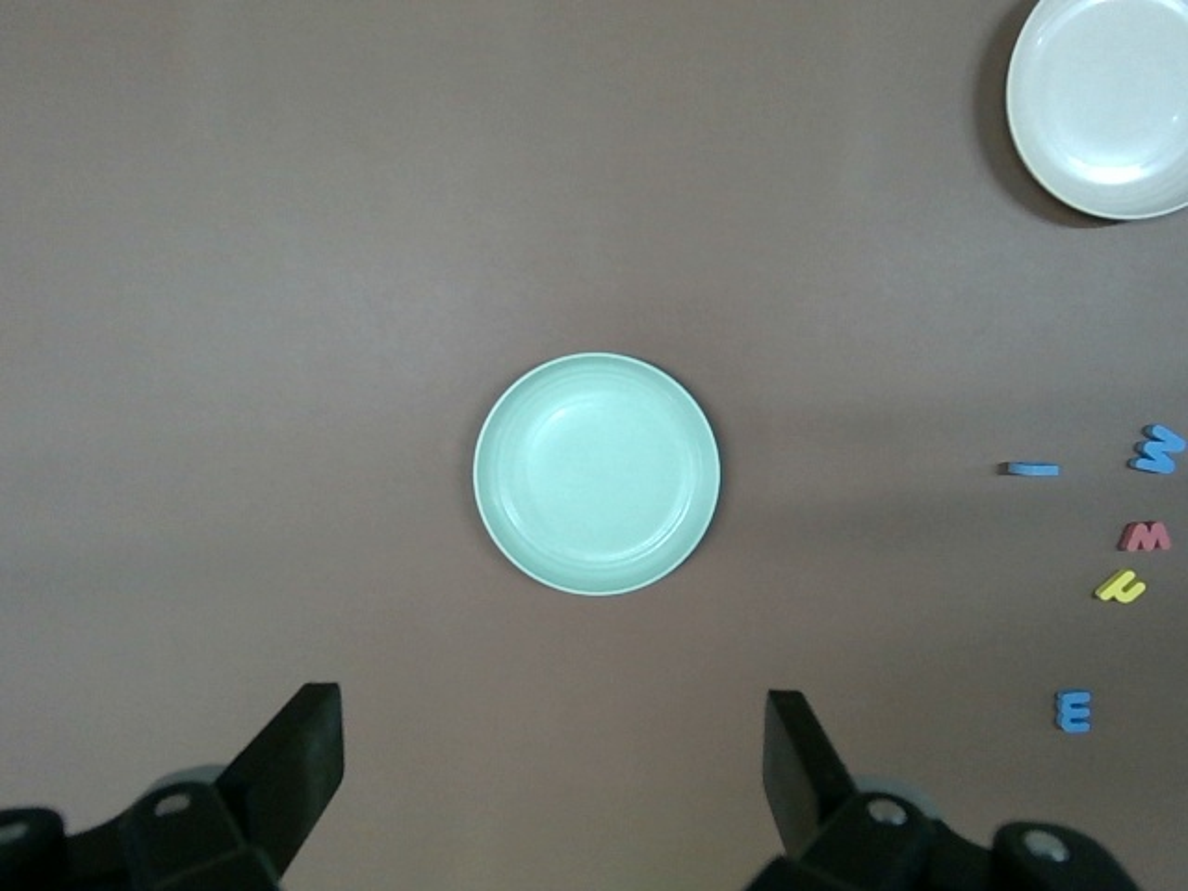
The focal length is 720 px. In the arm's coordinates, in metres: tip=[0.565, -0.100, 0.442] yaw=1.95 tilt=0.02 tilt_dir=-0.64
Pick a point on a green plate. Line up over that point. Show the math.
Green plate: pixel (596, 474)
Spot straight below the gripper: (598, 474)
Error right in the image: about -0.001 m
Error up in the image: about 0.000 m
Image right, in the arm's axes = (cos(yaw), sin(yaw)) = (cos(1.95), sin(1.95)) = (-0.370, 0.929)
Image up, in the arm's axes = (-sin(yaw), cos(yaw)) = (-0.929, -0.370)
Move = error right * image right + error up * image up = -0.001 * (-0.370, 0.929) + 0.000 * (-0.929, -0.370) = (0.000, -0.001) m
Target = tip + move = (0.565, -0.100) + (0.000, -0.001) = (0.565, -0.101) m
Distance to move = sqrt(0.000^2 + (-0.001)^2) = 0.001 m
Lined up to begin with (within 0.02 m)? 0.001 < 0.02, so yes
